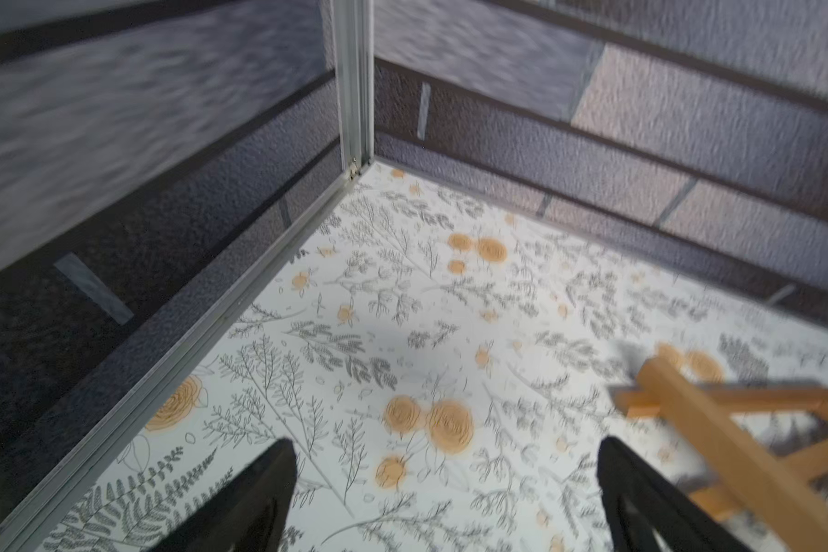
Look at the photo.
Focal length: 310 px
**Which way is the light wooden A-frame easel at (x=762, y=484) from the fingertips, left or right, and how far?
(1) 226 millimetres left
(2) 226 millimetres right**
(2) 226 millimetres right

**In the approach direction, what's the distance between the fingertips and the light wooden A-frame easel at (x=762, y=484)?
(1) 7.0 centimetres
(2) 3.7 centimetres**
(1) 7.0 centimetres

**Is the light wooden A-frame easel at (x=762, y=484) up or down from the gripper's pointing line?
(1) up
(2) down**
(2) down

